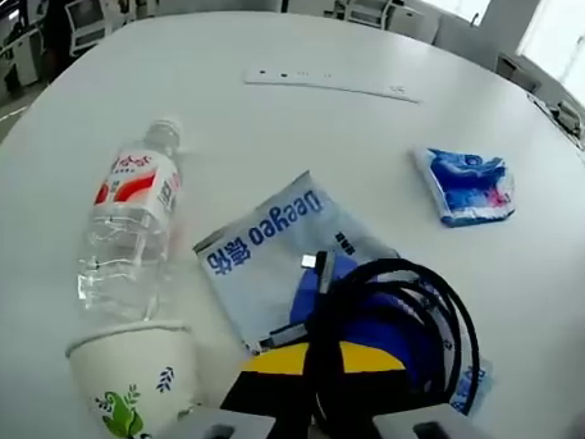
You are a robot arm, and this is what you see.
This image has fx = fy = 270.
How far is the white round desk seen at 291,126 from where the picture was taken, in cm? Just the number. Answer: 28.7
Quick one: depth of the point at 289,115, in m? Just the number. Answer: 0.299
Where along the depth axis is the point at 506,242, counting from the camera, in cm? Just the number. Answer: 22.8
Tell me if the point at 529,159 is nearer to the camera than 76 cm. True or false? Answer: true
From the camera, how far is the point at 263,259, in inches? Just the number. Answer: 6.9
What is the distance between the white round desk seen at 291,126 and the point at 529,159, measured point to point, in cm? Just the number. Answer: 47.6
